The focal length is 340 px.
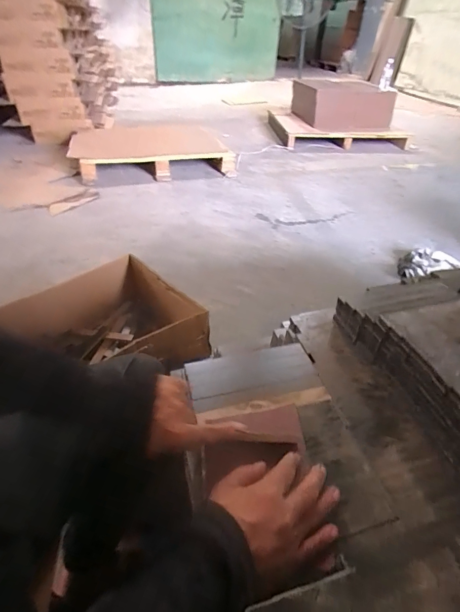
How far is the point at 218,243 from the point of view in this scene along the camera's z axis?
5.697 feet

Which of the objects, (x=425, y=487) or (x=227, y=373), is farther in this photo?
(x=227, y=373)

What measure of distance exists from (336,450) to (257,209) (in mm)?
1860

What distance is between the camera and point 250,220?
194.2 centimetres

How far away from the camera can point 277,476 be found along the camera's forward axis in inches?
12.96

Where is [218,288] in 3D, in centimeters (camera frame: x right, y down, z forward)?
(-5.1, -7.5, 147.1)

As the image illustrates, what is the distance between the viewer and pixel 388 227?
194.9cm

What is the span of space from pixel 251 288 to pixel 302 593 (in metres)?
1.285

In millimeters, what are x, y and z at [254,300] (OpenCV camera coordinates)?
(100, -24, 1427)

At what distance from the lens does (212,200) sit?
2076mm

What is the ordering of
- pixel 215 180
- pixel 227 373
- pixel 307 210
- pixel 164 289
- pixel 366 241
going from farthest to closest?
pixel 215 180 > pixel 307 210 > pixel 366 241 > pixel 164 289 > pixel 227 373

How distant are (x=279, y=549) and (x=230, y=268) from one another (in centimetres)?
137.1

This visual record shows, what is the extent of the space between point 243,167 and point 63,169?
1327 millimetres

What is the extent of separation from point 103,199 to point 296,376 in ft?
6.514

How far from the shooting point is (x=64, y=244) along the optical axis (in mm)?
1744

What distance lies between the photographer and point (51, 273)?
159.6cm

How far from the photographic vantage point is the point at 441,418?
1.281ft

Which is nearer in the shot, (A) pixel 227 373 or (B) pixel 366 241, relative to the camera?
(A) pixel 227 373

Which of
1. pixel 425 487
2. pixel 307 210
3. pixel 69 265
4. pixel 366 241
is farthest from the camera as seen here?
pixel 307 210

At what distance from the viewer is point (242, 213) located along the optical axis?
6.532 feet

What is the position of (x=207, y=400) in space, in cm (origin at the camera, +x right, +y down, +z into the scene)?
(-2.9, 12.0, 43.6)

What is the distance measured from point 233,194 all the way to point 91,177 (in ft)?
3.123

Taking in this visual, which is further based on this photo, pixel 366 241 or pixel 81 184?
pixel 81 184
